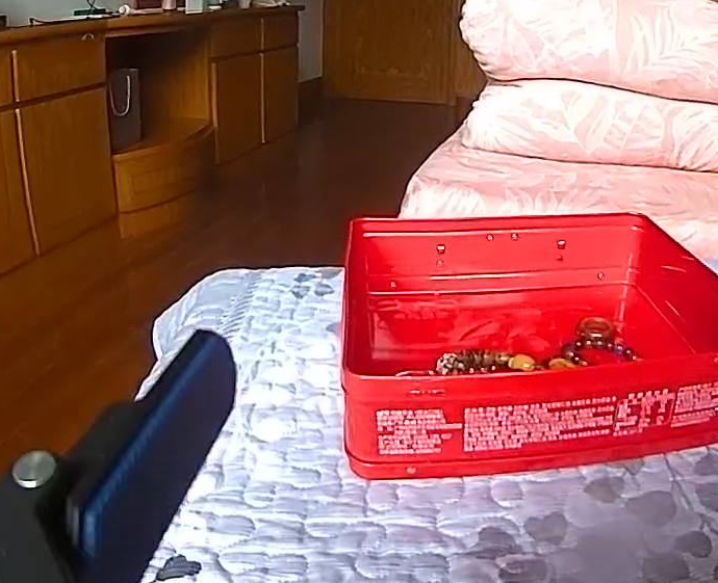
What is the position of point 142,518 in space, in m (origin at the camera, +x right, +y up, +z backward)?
(-0.033, -0.034, -0.087)

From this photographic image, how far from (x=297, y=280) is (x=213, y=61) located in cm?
200.3

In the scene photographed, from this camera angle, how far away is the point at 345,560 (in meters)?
0.287

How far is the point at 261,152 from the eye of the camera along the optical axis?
9.489 ft

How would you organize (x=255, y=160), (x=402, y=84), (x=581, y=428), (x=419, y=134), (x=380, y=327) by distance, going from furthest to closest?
(x=402, y=84) > (x=419, y=134) > (x=255, y=160) > (x=380, y=327) > (x=581, y=428)

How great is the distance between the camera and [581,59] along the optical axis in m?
0.979

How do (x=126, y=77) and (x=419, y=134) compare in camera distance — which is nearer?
(x=126, y=77)

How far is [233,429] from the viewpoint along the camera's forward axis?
1.239 ft

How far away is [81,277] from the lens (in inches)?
67.24

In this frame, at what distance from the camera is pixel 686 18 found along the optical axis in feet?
2.989

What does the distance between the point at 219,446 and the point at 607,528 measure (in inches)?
8.47

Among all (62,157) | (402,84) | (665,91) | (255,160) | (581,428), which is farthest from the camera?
(402,84)

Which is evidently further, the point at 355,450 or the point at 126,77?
the point at 126,77

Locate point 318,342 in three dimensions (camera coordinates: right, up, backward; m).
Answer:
(-0.030, -0.038, -0.469)

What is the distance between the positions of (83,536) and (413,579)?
9.10 inches

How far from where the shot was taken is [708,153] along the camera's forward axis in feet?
3.197

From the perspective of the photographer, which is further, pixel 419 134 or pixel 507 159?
pixel 419 134

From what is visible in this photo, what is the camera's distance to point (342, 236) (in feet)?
6.702

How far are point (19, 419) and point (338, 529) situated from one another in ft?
3.610

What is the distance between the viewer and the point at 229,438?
1.218ft

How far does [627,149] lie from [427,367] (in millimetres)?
773

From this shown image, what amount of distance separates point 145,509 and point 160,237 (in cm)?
202.0

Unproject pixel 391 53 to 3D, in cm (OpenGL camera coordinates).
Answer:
(18.6, 154.0, -396.9)
